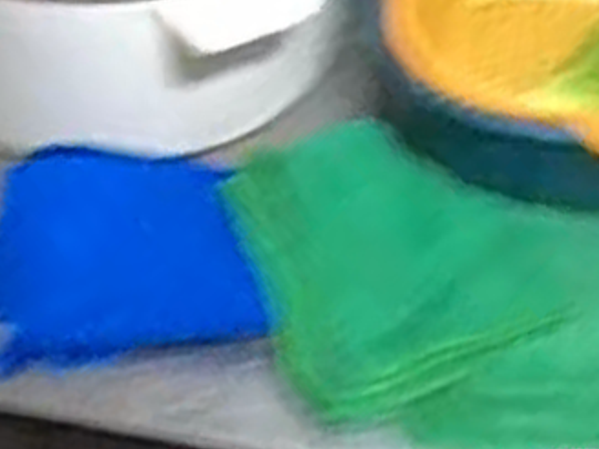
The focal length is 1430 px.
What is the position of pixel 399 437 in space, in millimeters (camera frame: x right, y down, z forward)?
(46, 98, 666)

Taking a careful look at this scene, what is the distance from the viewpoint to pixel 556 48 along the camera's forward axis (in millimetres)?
818

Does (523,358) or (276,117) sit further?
(276,117)

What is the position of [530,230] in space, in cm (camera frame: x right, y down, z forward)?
(10.9, 0.3, 67.6)

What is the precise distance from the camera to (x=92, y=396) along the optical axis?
668 mm

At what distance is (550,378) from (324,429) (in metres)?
0.107

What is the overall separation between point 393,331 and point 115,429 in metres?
0.136

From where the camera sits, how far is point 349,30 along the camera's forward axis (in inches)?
28.57

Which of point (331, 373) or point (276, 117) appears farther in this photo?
point (276, 117)

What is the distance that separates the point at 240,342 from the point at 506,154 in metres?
0.153

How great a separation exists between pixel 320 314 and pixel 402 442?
0.228 feet

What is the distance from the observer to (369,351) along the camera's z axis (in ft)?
2.201

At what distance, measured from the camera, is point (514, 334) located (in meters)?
0.670

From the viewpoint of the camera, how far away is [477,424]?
0.665 meters

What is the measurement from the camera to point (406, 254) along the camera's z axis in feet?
2.208

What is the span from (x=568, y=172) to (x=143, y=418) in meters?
0.229

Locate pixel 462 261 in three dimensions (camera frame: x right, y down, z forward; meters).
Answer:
(0.077, 0.018, 0.673)

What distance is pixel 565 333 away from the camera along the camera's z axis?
667 mm

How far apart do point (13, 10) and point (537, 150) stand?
0.253m

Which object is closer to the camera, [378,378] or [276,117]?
[378,378]

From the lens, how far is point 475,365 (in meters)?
0.668
